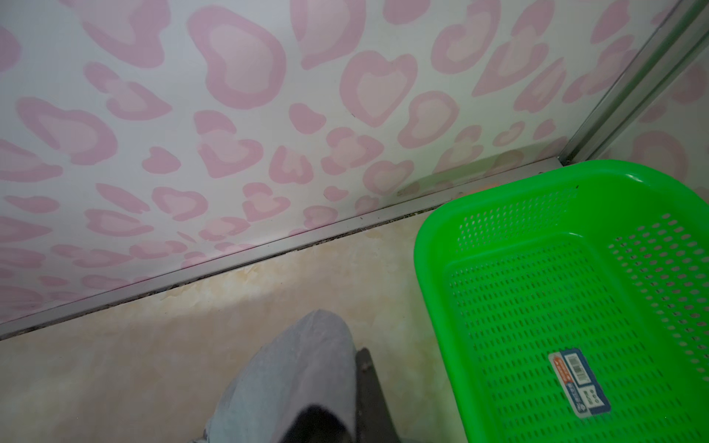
What is the distance between point column 632, row 153 and point column 329, row 423, measured point to point, in centimeters? Leave out the unit. 47.5
What is the distance between point column 161, row 406 and point column 106, row 294, measured point to point, in centimeters? Leave out the unit. 22.2
What is the distance between point column 195, row 47 and point column 189, row 78, measured point to point, in centimeters? Leave out the unit. 2.5
